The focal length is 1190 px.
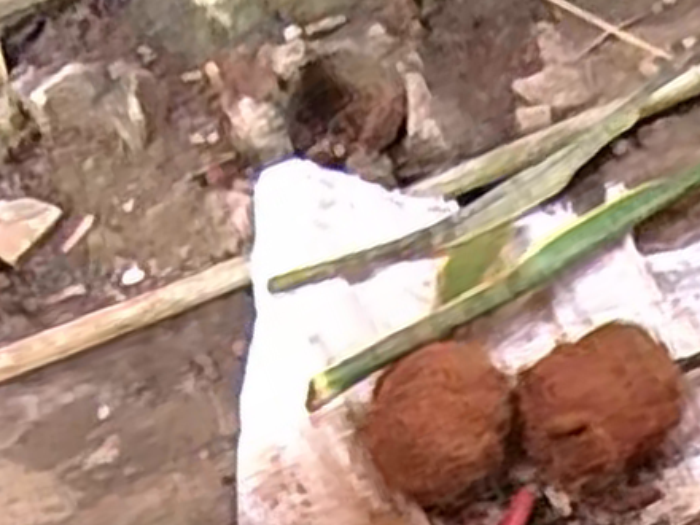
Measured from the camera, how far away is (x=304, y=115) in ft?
2.806

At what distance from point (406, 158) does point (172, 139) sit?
168mm

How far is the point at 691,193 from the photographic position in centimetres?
85.7

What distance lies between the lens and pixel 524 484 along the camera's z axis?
74.9cm

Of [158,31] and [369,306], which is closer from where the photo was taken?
[369,306]

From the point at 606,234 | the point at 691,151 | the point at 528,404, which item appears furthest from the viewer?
the point at 691,151

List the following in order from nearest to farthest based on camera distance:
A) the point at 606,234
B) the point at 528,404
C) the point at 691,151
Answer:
the point at 528,404
the point at 606,234
the point at 691,151

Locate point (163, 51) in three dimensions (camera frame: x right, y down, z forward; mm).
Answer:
(-140, -158, 894)

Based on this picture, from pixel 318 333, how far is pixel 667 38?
0.387m

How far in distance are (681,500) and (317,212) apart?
0.297m

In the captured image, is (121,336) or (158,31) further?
(158,31)

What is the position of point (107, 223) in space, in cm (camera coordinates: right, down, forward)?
(-16.9, -2.7, 83.0)

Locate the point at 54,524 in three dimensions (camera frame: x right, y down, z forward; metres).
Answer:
(-0.187, 0.166, 0.754)

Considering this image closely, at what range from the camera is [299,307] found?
78.6 centimetres

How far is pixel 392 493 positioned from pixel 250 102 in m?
0.299

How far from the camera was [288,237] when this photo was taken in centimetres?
80.1

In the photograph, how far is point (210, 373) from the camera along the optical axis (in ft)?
2.647

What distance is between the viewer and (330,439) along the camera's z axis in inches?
29.45

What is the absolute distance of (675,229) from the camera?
2.757 ft

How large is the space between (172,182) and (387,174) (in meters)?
0.154

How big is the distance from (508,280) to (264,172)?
0.189 meters

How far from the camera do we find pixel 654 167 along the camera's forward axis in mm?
884

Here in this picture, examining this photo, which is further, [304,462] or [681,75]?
[681,75]
